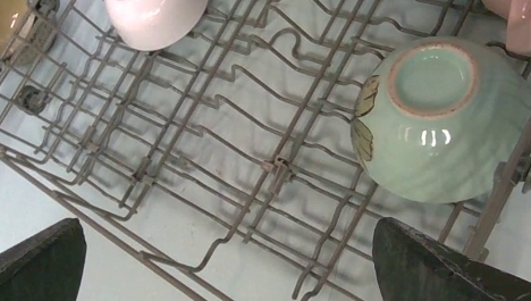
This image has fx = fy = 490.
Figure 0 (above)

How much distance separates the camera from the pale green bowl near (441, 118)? 29.2 cm
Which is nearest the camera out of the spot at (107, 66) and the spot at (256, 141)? the spot at (256, 141)
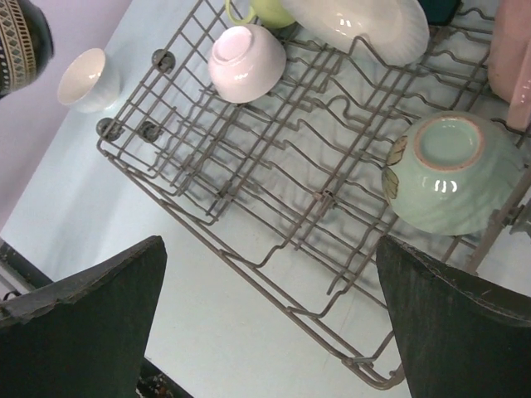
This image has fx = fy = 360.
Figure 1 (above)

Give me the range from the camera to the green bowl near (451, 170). 27.4 cm
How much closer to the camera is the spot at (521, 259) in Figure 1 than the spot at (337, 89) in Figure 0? 11.3 cm
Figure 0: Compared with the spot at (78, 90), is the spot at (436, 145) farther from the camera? no
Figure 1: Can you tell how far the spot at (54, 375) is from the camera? 7.5 cm
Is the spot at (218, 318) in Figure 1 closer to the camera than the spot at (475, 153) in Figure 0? no
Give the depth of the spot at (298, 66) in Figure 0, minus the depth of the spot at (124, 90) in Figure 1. -23.1 cm
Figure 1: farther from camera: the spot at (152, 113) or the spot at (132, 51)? the spot at (132, 51)
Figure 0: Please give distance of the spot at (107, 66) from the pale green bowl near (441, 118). 36.6 cm
